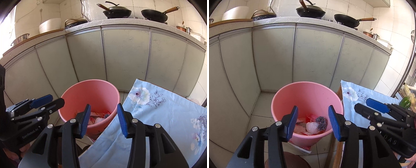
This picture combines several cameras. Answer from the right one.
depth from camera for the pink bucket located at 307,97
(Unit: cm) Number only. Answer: 36.3
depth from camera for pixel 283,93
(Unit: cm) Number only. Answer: 28.9
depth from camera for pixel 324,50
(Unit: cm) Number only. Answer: 65.5
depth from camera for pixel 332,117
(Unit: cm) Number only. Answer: 9.8
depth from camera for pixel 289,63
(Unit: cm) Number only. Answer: 69.1
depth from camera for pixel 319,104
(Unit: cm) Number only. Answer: 35.9
